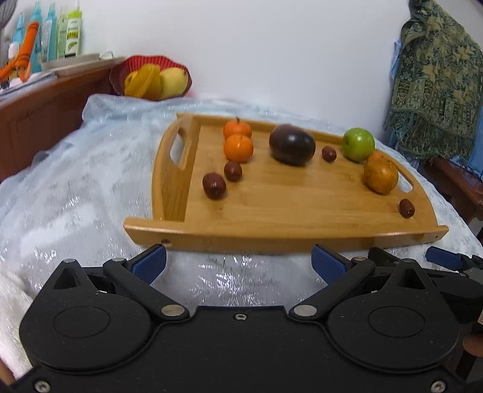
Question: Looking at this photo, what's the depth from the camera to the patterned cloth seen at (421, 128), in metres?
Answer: 0.586 metres.

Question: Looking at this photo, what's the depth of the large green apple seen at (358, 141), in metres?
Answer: 0.325 metres.

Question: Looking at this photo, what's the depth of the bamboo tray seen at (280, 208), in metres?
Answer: 0.223 metres.

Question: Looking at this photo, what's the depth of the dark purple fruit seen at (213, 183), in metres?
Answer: 0.208 metres.

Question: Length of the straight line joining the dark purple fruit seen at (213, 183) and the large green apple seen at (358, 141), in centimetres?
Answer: 25.6 centimetres.

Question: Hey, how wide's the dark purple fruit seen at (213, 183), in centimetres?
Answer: 2.1 centimetres.

